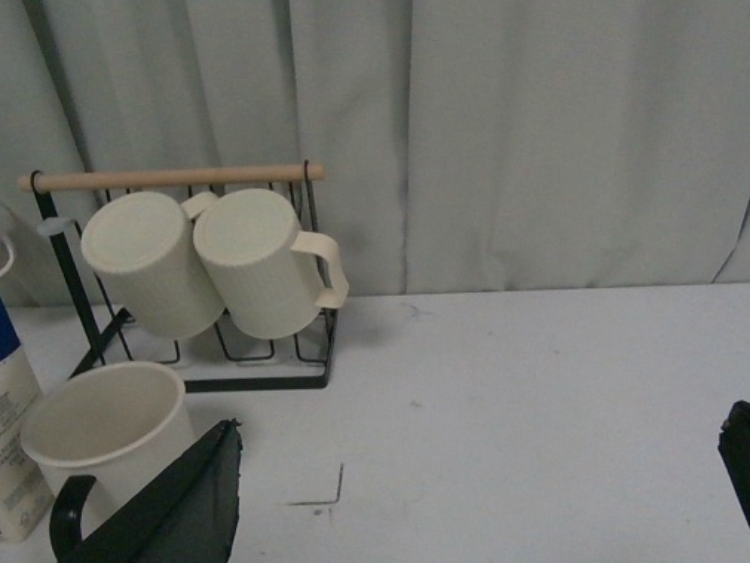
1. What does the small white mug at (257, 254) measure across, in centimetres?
8.4
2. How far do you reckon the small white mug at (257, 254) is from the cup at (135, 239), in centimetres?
8.8
